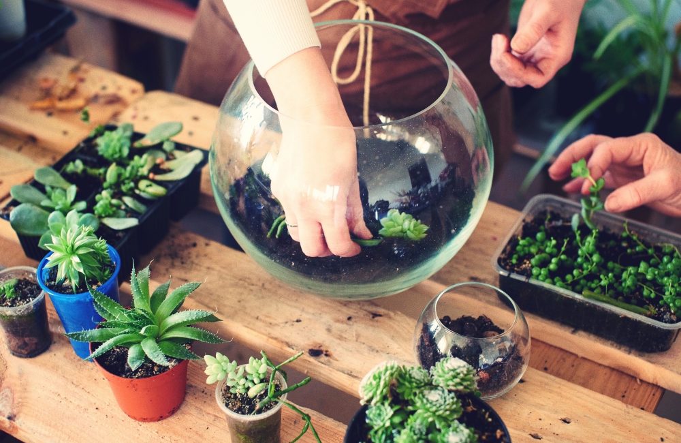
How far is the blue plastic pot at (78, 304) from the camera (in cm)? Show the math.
Opposite edges: (110, 245), (81, 358)
True span ≈ 14.4 cm
Span in the image = sqrt((110 - 81)^2 + (358 - 245)^2) = 117 px
Focal length ≈ 680 px
Distance from the camera = focal length * true span / span in the image = 680 * 14.4 / 117 = 83.7 cm
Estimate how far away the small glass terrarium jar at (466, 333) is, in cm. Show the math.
Opposite edges: (482, 282), (482, 399)
True span ≈ 13.8 cm
Span in the image = 399 - 282 = 117 px
Distance from the camera = focal length * true span / span in the image = 680 * 13.8 / 117 = 80.2 cm
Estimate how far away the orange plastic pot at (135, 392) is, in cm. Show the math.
Opposite edges: (93, 361), (188, 363)
True span ≈ 10.8 cm
Span in the image = sqrt((188 - 93)^2 + (363 - 361)^2) = 95 px
Distance from the camera = focal length * true span / span in the image = 680 * 10.8 / 95 = 77.3 cm
